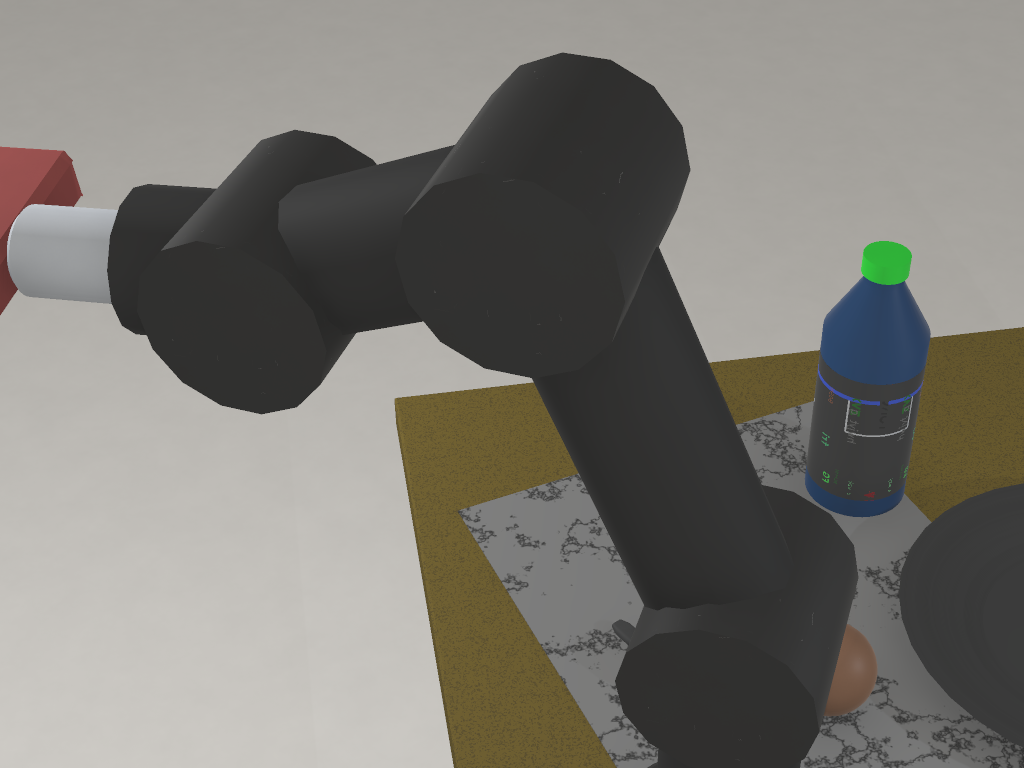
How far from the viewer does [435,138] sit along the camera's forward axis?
340.6 centimetres

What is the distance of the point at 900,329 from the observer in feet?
3.465

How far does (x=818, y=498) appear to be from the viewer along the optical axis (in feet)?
3.771

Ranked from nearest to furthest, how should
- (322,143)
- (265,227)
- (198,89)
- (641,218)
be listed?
(641,218), (265,227), (322,143), (198,89)

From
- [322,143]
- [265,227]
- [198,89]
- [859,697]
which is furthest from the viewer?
[198,89]

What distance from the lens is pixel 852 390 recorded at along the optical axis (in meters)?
1.078

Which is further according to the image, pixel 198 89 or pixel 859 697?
pixel 198 89

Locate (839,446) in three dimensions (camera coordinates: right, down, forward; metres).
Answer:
(0.217, 0.041, 1.110)

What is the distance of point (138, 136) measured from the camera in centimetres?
343.4

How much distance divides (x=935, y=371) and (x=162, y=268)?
706mm

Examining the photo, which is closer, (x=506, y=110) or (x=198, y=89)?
(x=506, y=110)

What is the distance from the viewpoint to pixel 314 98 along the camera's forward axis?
11.643 ft

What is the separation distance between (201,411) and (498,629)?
173.3 cm

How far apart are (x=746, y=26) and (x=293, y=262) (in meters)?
3.199

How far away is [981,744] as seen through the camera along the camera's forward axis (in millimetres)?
984

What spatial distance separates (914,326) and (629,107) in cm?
44.2

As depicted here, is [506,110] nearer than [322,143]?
Yes

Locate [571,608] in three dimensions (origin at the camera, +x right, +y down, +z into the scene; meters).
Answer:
(0.038, 0.144, 1.077)

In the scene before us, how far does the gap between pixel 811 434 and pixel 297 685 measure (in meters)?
1.276

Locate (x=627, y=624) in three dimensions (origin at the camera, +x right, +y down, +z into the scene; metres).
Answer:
(0.073, 0.152, 1.057)

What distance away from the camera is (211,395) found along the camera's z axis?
30.91 inches

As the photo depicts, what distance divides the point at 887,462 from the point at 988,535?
8.1cm

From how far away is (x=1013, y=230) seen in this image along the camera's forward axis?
3.101 metres
